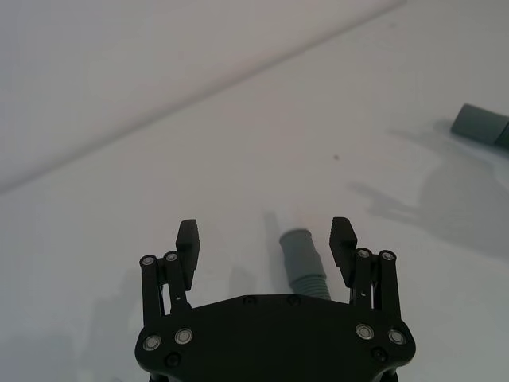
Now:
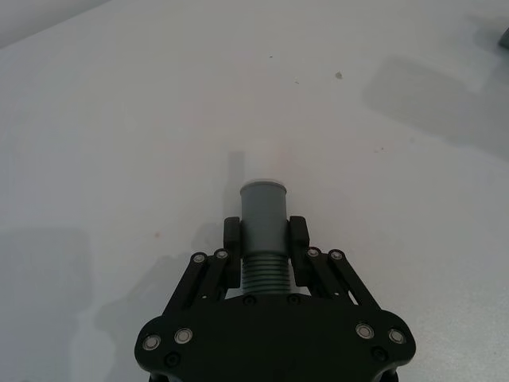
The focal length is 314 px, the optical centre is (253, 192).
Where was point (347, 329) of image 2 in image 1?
on the gripper
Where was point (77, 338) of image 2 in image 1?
hidden
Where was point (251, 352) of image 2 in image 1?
on the gripper
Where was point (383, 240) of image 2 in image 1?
hidden
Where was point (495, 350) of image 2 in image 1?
[479, 364]
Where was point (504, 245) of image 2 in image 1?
[477, 283]
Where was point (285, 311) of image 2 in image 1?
on the gripper
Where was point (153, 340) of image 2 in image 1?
on the gripper
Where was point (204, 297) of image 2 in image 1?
on the gripper
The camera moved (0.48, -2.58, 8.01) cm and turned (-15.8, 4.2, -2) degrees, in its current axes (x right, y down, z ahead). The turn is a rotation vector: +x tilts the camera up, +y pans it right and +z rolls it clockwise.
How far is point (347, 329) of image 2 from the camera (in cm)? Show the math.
In image 1: it moves with the camera, so can't triangulate
Depth by eye ≈ 10.8 cm
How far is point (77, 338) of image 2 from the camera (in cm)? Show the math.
In image 1: hidden, so can't triangulate
Depth by eye ≈ 17.6 cm
